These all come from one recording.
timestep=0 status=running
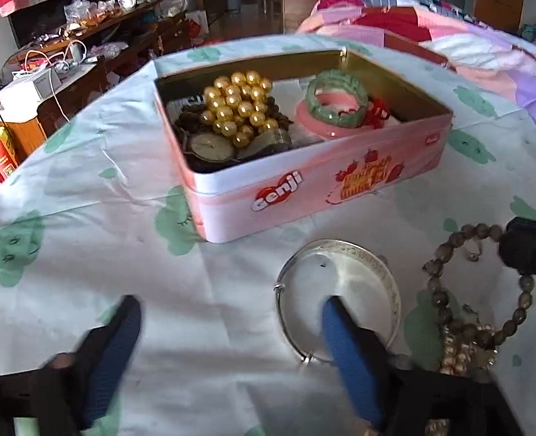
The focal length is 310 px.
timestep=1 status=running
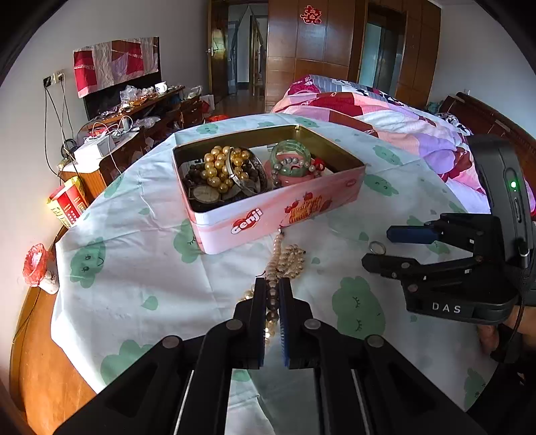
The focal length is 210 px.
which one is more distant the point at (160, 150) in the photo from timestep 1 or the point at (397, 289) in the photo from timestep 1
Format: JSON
{"value": "point at (160, 150) in the photo from timestep 1"}
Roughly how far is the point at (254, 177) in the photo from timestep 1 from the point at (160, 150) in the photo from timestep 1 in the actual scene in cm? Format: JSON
{"value_cm": 19.5}
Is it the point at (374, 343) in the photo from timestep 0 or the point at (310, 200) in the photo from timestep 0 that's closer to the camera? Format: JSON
{"value": "point at (374, 343) in the photo from timestep 0"}
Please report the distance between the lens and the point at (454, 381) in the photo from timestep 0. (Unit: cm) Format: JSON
{"value_cm": 6.3}
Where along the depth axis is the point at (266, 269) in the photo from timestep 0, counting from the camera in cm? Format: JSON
{"value_cm": 15.7}
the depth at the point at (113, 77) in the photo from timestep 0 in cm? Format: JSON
{"value_cm": 124.2}
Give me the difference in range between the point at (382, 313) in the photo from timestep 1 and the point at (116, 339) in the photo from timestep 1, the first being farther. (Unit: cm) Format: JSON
{"value_cm": 4.0}
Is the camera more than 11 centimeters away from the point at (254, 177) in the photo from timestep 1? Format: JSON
{"value": true}
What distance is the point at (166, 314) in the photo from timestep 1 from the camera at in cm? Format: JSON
{"value_cm": 12.8}
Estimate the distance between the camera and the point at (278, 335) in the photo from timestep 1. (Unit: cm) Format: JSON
{"value_cm": 12.9}
